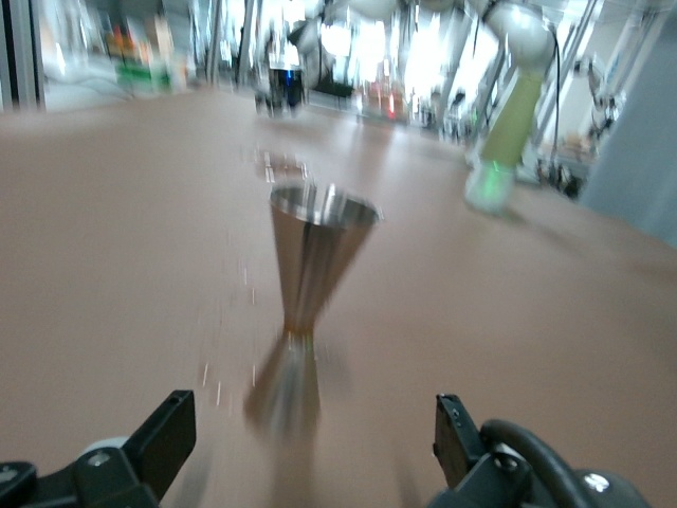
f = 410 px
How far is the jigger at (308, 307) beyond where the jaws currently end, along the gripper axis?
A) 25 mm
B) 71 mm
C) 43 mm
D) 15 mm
B
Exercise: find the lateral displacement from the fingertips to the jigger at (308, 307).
Left 9 mm.
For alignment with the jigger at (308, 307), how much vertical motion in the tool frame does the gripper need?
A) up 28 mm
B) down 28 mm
A
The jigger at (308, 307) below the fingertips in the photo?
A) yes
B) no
B
